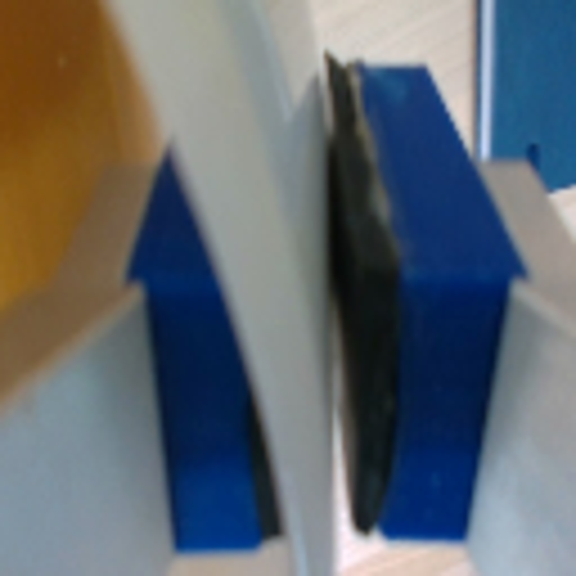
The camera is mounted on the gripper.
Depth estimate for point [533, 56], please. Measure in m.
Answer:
The depth is 0.310 m.
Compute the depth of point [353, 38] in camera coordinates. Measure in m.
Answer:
Point [353, 38] sits about 0.297 m away.
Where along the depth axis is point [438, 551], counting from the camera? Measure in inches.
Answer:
Point [438, 551] sits about 16.3 in away.
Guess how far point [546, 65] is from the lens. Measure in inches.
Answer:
12.3 in, roughly.
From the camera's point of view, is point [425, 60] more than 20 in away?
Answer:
no
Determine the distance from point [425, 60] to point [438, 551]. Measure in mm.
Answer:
About 265 mm, straight-line.
